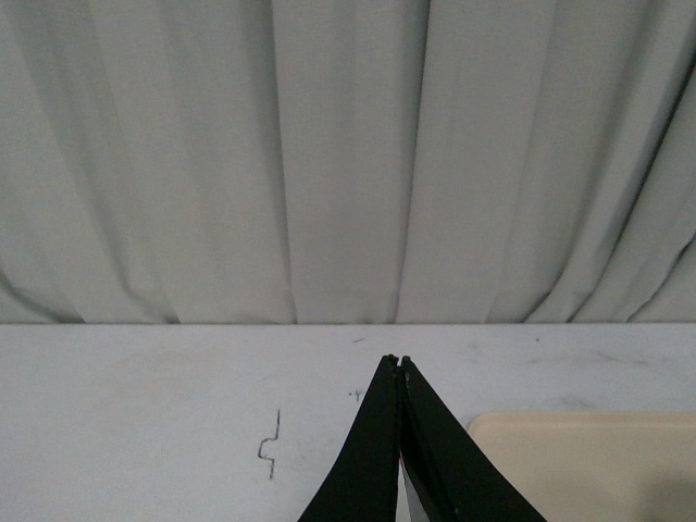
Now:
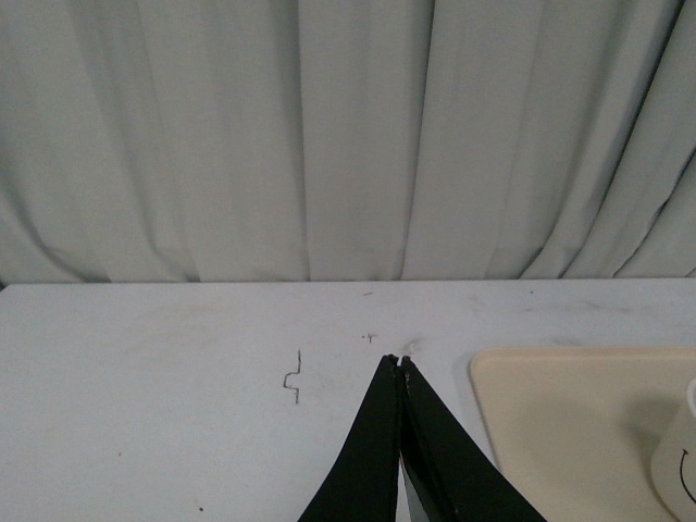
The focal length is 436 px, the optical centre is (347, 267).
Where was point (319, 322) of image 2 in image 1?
[303, 374]
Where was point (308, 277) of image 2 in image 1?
[295, 320]
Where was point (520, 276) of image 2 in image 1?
[525, 320]
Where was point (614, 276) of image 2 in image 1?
[629, 320]
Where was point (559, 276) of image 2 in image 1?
[568, 320]
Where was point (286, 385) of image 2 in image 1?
[261, 454]
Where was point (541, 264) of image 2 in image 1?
[548, 308]
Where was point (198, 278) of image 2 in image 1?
[177, 320]
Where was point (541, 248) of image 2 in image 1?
[548, 292]
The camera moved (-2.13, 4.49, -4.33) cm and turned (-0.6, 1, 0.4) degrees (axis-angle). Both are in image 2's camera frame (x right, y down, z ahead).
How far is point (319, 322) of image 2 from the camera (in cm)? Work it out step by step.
In image 1: (303, 374)
Lens distortion: small
Corrected for the turn = (303, 374) rotated by (0.6, -1, -0.4) degrees = (296, 370)
Shift in y = 370 - 322 = 48 px
Pixels from centre = 370 - 267 = 103 px
Depth = (focal length * move down - pixels from centre * move ahead) / shift = (436 * 4.49 - 103 * (-4.33)) / 48 = (1957.64 - (-445.99)) / 48 = 2403.63 / 48 = 50.1 cm
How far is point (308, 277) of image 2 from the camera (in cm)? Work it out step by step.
In image 1: (295, 320)
Lens distortion: small
Corrected for the turn = (295, 320) rotated by (0.6, -1, -0.4) degrees = (288, 316)
Shift in y = 316 - 277 = 39 px
Pixels from centre = 316 - 267 = 49 px
Depth = (focal length * move down - pixels from centre * move ahead) / shift = (436 * 4.49 - 49 * (-4.33)) / 39 = (1957.64 - (-212.17)) / 39 = 2169.81 / 39 = 55.6 cm
